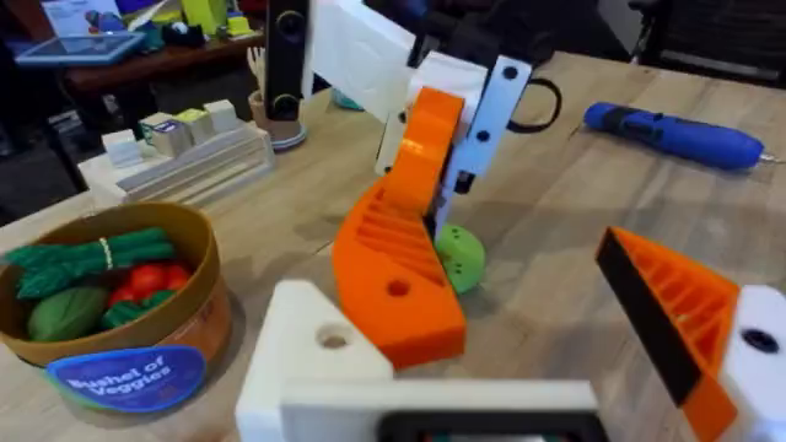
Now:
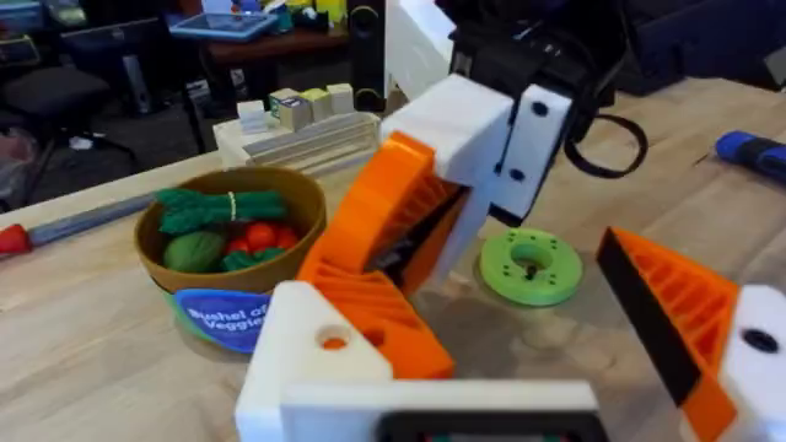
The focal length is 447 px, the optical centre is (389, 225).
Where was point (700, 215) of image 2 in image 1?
[581, 183]
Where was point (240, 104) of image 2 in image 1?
[105, 137]
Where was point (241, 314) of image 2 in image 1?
[133, 373]
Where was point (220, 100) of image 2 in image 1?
[95, 130]
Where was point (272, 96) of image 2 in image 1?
[143, 123]
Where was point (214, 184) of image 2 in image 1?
[79, 233]
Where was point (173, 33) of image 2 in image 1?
[22, 63]
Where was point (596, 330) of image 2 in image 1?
[506, 310]
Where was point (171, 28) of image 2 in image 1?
[18, 58]
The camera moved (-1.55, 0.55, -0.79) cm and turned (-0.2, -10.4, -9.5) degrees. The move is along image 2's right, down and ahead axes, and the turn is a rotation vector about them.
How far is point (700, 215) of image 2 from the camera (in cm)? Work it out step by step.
In image 1: (581, 183)
Lens distortion: small
With the camera's turn undone = (581, 183) rotated by (0.2, 10.4, 9.5) degrees = (691, 220)
Shift in x = 691 - 700 = -9 px, too small to triangulate
Estimated depth ~ 48.4 cm
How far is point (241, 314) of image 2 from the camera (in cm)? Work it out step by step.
In image 1: (133, 373)
Lens distortion: small
With the camera's turn undone = (133, 373) rotated by (0.2, 10.4, 9.5) degrees = (213, 325)
Shift in x = 213 - 241 = -28 px
Pixels from centre = 213 - 389 = -176 px
Depth = (focal length * move right - pixels from centre * move ahead) / shift = (447 * (-1.55) - (-176) * (-0.79)) / (-28) = (-692.85 - 139.04) / (-28) = -831.89 / (-28) = 29.7 cm
